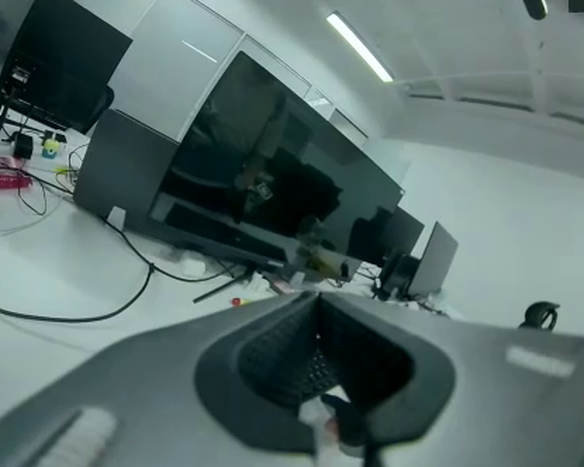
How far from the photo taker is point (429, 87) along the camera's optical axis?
2.802 meters

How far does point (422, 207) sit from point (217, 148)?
3050 mm

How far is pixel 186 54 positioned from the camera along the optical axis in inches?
75.96

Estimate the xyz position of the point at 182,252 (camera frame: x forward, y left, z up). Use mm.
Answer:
(545, 290, -58)

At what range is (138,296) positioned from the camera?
0.317 metres

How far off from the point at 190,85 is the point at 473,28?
361.4 cm

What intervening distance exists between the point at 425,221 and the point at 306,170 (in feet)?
9.155

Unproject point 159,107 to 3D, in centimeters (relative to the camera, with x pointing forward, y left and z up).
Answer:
(211.8, 169.5, 147.4)

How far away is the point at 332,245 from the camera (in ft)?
2.001

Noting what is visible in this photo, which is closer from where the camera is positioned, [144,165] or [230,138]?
[230,138]

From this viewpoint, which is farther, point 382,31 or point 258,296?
point 382,31

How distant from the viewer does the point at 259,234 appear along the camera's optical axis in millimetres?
490

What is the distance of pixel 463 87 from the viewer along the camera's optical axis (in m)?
2.230

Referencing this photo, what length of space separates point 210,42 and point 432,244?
3224 millimetres

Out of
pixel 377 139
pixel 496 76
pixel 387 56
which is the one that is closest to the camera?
pixel 496 76

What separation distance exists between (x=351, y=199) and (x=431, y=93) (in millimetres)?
4196

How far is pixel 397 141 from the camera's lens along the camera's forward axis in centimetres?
323.7

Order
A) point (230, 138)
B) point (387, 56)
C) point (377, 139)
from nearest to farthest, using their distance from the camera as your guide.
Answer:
point (230, 138) → point (387, 56) → point (377, 139)

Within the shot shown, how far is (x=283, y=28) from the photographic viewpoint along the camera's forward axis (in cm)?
217.8

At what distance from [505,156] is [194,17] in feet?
14.815

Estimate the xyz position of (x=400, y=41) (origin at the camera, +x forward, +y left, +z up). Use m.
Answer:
(2.057, -1.587, 2.778)

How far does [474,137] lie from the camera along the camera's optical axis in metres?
2.204

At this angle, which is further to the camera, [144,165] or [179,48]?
[179,48]
